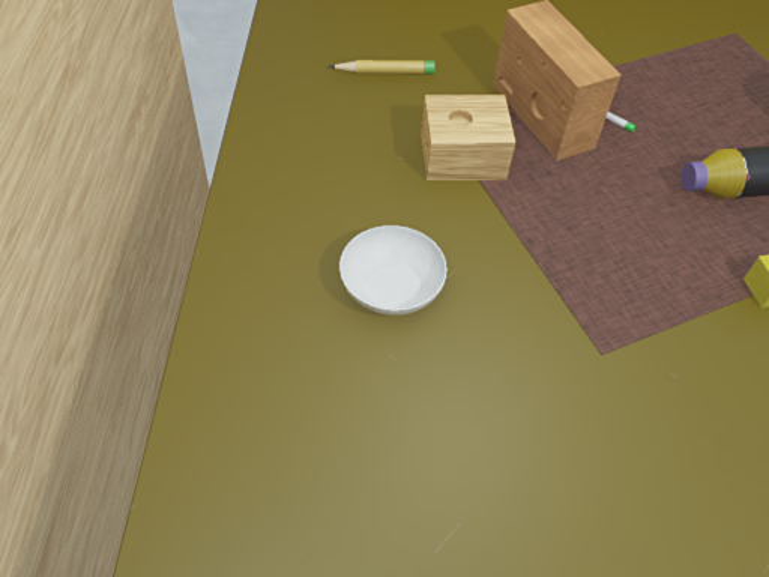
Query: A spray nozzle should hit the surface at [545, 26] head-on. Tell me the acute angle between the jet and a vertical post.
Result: 0 degrees
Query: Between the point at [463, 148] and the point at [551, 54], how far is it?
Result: 0.136 metres
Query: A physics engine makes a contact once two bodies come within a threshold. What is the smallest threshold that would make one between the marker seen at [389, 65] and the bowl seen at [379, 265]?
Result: 0.266 metres
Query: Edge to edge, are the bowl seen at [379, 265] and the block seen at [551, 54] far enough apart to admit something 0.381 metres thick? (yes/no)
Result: no
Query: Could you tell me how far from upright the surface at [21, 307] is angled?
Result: 0 degrees
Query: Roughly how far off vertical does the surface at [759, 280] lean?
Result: 0 degrees
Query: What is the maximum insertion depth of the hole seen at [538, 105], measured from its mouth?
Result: 0.006 metres
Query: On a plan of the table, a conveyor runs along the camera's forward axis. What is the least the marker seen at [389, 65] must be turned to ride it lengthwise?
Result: 84 degrees
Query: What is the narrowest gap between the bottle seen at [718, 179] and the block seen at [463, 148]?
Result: 0.185 metres
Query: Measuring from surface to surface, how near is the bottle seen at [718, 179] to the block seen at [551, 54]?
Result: 0.095 metres
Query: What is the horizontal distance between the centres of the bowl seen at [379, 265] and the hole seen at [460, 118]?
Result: 0.194 metres
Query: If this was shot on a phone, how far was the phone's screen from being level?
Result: 37 degrees
